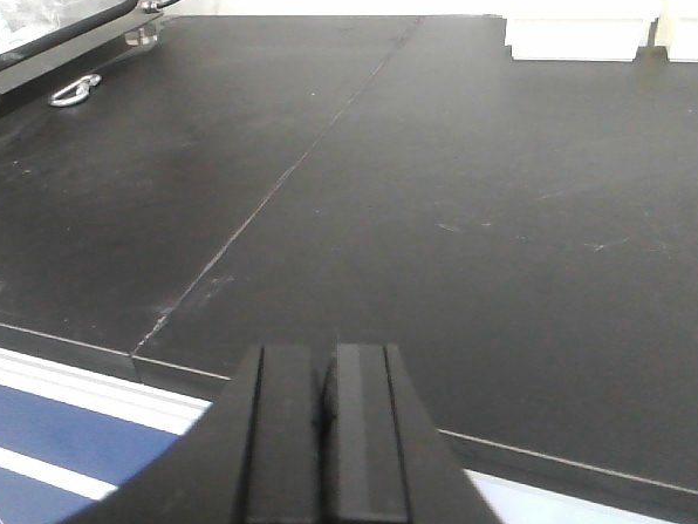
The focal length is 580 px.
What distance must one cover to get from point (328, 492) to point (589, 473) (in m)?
0.21

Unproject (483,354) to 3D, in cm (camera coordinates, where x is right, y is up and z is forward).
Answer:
(7.0, -4.9, 31.0)

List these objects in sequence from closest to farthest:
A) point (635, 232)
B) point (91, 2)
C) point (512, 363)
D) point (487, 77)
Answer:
1. point (512, 363)
2. point (635, 232)
3. point (487, 77)
4. point (91, 2)

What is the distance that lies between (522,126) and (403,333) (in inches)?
11.55

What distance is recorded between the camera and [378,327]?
332 mm

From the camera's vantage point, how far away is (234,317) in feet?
1.15

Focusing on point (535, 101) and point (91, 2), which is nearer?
point (535, 101)

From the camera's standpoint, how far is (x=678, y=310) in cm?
32.6

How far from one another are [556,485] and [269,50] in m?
0.70

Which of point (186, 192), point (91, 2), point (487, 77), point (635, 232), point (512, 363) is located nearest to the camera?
point (512, 363)

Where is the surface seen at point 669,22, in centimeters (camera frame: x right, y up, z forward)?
(34.3, 25.7, 62.8)

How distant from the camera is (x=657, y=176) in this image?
1.447 feet

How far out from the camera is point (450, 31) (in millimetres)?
809

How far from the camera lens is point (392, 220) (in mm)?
422

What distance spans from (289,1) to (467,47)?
1.233 feet

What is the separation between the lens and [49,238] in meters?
0.45

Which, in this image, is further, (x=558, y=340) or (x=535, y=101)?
(x=535, y=101)

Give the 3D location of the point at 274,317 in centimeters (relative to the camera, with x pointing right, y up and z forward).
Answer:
(-4.5, -3.3, 34.8)

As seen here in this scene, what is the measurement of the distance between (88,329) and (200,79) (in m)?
0.47

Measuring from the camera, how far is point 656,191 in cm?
42.4

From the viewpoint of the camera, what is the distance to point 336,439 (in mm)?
87

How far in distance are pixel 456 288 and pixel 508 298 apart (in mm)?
31

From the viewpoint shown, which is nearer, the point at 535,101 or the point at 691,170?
the point at 691,170
